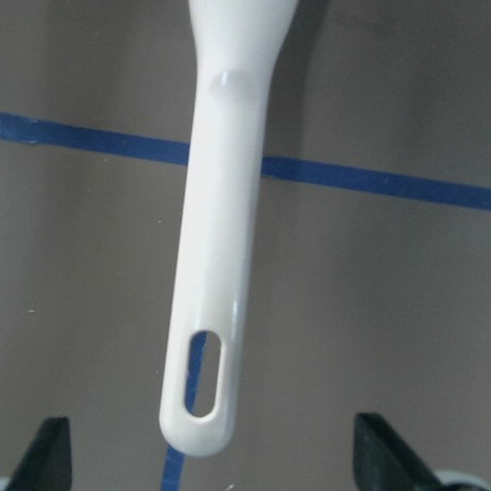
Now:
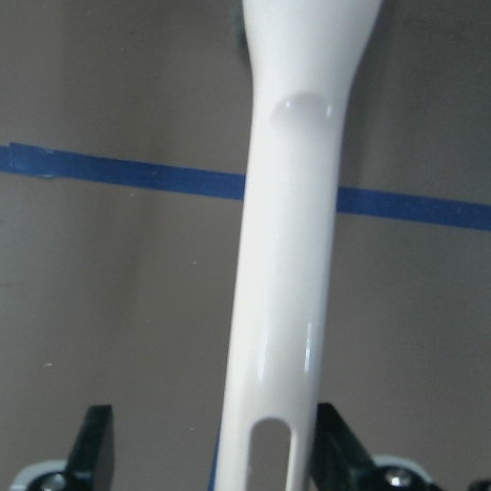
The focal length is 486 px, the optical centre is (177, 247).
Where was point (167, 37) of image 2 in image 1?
[136, 24]
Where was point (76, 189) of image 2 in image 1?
[56, 155]
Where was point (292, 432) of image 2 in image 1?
[222, 342]
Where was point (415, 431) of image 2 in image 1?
[351, 377]
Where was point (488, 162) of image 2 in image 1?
[409, 139]
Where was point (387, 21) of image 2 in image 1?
[323, 15]
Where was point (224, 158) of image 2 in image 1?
[185, 130]
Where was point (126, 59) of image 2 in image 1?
[101, 42]
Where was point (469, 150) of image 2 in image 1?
[393, 129]
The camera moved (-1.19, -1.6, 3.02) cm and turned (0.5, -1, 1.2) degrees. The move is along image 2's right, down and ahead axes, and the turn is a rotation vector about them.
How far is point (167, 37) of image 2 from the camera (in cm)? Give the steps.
Same point in image 1: (136, 24)
Lens distortion: small
Corrected for the turn = (136, 24) rotated by (-0.5, 1, -1.2) degrees = (140, 30)
Disparity in x = 140 - 167 = -27 px
Pixels from centre = 140 - 177 = -37 px
Depth = (focal length · move right - pixels from centre · move ahead) / disparity = (486 · (-1.19) - (-37) · 3.02) / (-27) = (-578.34 - (-111.74)) / (-27) = -466.6 / (-27) = 17.3 cm
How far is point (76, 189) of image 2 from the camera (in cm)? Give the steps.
Same point in image 1: (56, 155)
Lens distortion: small
Corrected for the turn = (56, 155) rotated by (-0.5, 1, -1.2) degrees = (63, 162)
Disparity in y = 162 - 189 = -27 px
Pixels from centre = 162 - 247 = -85 px
Depth = (focal length · move down - pixels from centre · move ahead) / disparity = (486 · (-1.6) - (-85) · 3.02) / (-27) = (-777.6 - (-256.7)) / (-27) = -520.9 / (-27) = 19.3 cm
